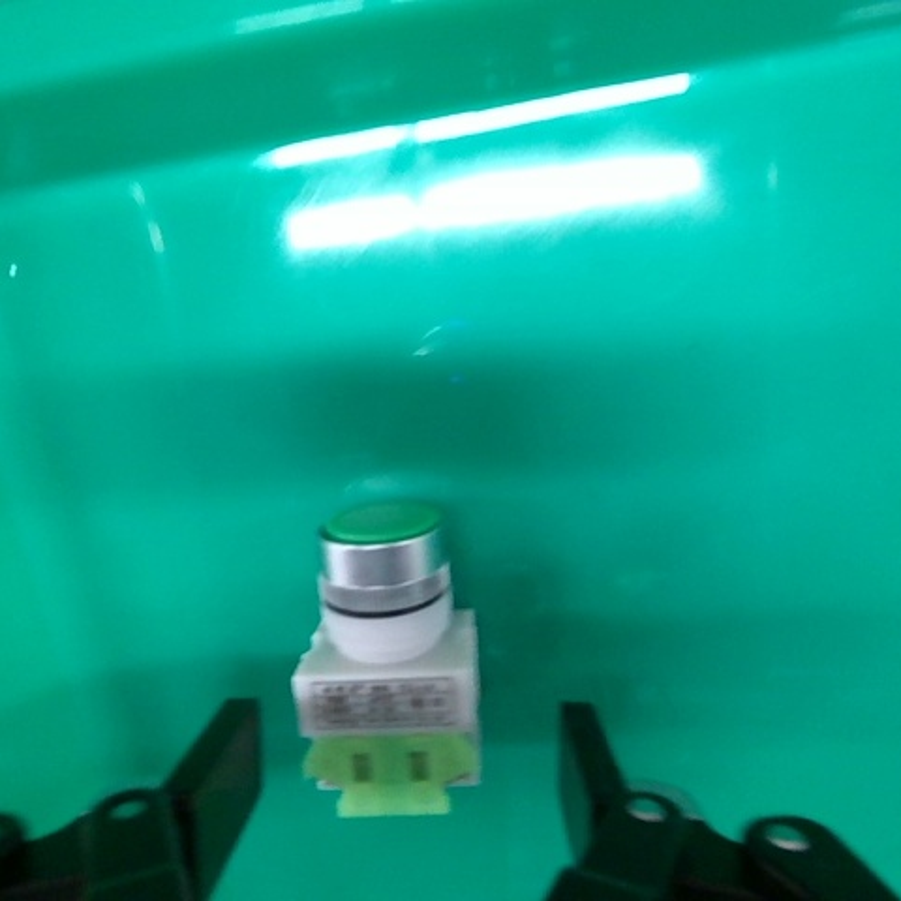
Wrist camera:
To point right at the green-capped button @ (389, 669), the image-frame shift for the gripper is up.
The distance from the camera to the green-capped button @ (389, 669) is 14.9 cm.
